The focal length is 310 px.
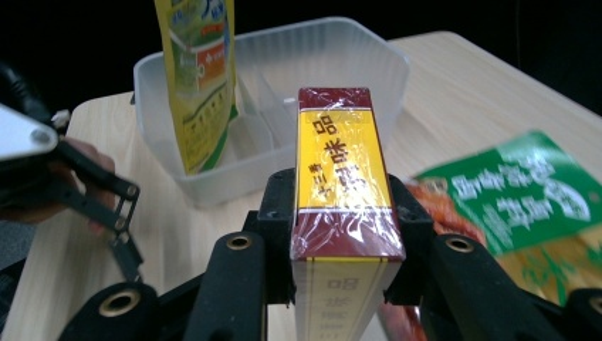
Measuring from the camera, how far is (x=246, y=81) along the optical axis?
0.358 meters

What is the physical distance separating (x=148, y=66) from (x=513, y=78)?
461 millimetres

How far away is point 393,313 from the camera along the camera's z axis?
8.33 inches

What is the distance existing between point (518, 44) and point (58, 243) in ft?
4.715

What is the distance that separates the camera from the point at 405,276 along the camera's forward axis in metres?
0.076

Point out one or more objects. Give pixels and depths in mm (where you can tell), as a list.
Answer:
- clear plastic tub [334,57]
- yellow-green spouted pouch [198,78]: 230 mm
- red-and-yellow box [344,182]: 75 mm

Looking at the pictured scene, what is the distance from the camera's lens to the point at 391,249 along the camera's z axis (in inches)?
2.51

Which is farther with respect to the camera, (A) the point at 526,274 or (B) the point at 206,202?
(B) the point at 206,202

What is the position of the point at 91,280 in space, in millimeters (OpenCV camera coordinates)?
(-165, 87, 242)

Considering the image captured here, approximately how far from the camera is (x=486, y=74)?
0.437 meters

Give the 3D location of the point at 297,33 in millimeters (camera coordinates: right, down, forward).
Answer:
(-4, -155, 349)

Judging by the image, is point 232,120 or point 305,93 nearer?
point 305,93

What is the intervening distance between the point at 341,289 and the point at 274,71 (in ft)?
1.083

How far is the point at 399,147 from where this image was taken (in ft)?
1.102

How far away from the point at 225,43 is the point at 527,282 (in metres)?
0.295

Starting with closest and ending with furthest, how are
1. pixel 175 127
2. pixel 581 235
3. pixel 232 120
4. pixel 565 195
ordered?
1. pixel 175 127
2. pixel 581 235
3. pixel 565 195
4. pixel 232 120

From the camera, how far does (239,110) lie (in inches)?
14.82

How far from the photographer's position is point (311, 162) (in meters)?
0.079
